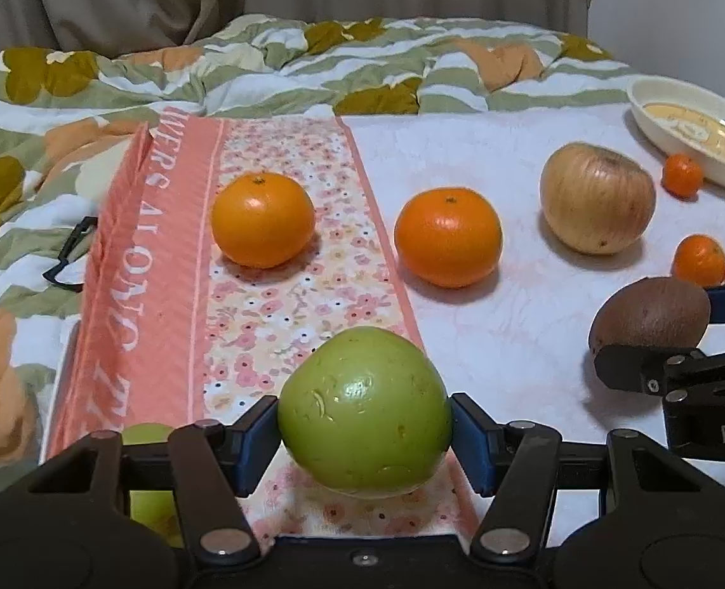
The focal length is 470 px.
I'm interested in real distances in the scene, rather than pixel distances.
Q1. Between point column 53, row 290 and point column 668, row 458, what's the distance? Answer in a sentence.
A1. That's roughly 0.660m.

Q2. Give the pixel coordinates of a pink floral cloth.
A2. column 294, row 262

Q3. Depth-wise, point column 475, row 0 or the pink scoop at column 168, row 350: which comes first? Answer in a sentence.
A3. I can't see the pink scoop here.

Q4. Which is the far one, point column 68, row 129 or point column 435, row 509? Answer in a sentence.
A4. I think point column 68, row 129.

